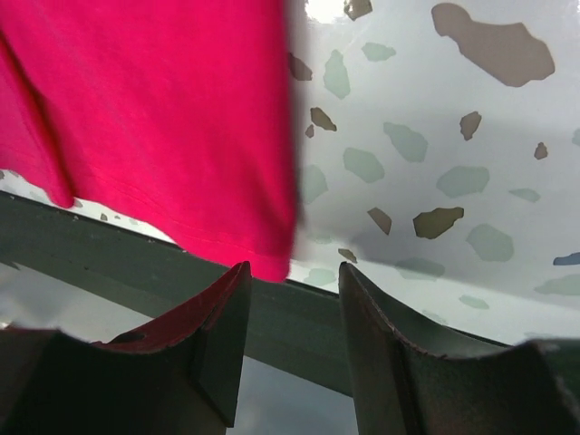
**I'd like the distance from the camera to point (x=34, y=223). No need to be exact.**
11 inches

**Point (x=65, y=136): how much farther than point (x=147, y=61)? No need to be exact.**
2 inches

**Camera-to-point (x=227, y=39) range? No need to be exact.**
4 inches

